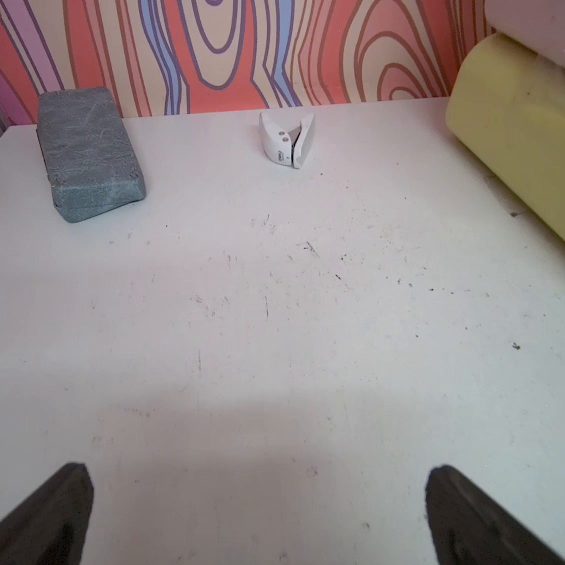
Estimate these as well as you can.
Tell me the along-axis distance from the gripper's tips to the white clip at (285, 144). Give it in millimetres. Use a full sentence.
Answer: Looking down the gripper's axis, the fingertips are behind the white clip at (285, 144) by 248 mm.
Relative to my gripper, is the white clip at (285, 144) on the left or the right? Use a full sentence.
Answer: Horizontally, the white clip at (285, 144) is offset from the gripper to the right.
